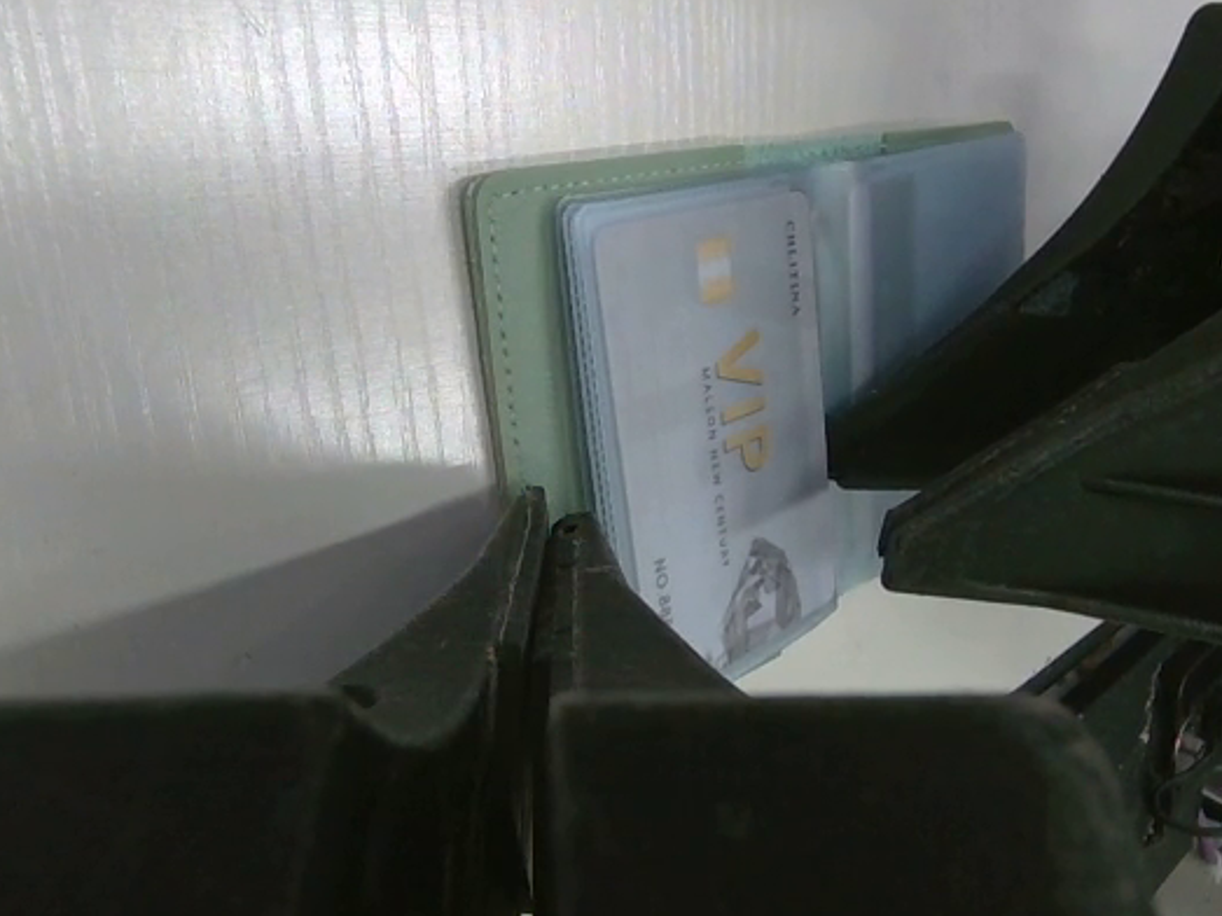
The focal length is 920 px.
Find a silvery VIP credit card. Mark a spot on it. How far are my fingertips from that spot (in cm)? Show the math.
Where the fingertips would meet: pixel (562, 533), depth ≈ 14.9 cm
Silvery VIP credit card: pixel (706, 323), depth ≈ 16.1 cm
Ahead = object depth − fingertip depth = 16.1 − 14.9 = 1.2 cm
Right of the fingertips ≈ 2.5 cm
Down from the fingertips ≈ -3.5 cm
Distance = √(ahead² + right² + down²) = √(1.2² + 2.5² + (-3.5)²) = 4.5 cm
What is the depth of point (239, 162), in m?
0.116
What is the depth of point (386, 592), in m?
0.139
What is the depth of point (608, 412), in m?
0.149
